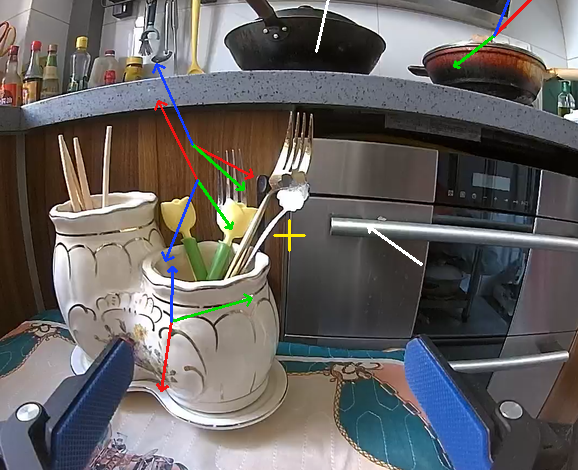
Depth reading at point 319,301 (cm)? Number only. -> 47.7
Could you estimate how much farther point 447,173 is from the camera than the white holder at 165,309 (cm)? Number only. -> 24.4
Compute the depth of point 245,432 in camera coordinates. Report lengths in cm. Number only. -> 20.2
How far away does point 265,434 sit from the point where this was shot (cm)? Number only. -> 20.2
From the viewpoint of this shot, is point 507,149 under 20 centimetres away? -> nope
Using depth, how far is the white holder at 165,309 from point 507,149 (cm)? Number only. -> 58.4
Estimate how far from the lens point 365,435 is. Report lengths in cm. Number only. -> 20.0
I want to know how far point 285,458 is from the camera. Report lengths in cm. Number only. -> 18.1
